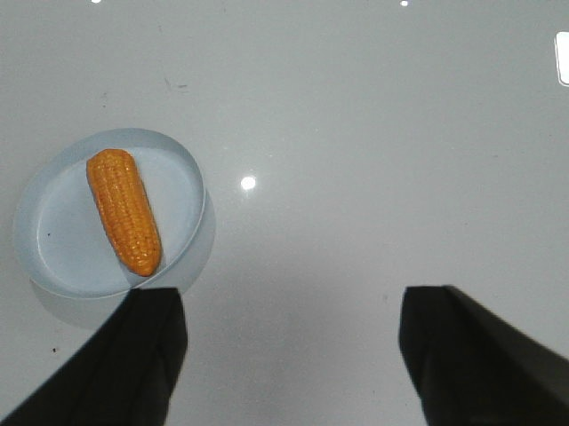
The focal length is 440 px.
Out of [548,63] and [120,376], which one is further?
[548,63]

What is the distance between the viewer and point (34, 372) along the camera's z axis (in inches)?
14.76

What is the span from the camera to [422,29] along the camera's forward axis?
53.0 cm

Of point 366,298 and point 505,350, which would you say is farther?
point 366,298

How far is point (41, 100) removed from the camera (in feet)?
1.698

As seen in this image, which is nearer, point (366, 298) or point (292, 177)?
point (366, 298)

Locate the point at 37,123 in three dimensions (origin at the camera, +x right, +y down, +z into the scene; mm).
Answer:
(-277, -90, 502)

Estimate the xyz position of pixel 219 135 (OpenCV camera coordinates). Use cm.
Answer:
(-6.8, -7.3, 47.5)

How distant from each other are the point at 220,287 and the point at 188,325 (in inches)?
1.61

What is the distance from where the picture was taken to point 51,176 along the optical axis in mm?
452

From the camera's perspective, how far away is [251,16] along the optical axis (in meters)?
0.562

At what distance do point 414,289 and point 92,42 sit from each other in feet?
1.876

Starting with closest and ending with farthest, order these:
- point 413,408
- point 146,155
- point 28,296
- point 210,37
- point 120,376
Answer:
point 120,376 < point 413,408 < point 28,296 < point 146,155 < point 210,37

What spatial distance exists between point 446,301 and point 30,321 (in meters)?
0.403

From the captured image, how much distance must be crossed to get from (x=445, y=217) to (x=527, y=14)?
304 millimetres

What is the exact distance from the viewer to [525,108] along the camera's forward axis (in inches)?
18.25

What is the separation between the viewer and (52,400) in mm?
74

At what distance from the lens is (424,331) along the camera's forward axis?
95 mm

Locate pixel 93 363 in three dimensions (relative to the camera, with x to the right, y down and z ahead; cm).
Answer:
(-3.5, 3.0, 8.2)

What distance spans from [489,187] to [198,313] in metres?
0.296

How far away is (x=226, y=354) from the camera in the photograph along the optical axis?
1.209ft

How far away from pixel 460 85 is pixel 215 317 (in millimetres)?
356

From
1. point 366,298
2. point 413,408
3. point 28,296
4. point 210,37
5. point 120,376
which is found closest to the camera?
point 120,376
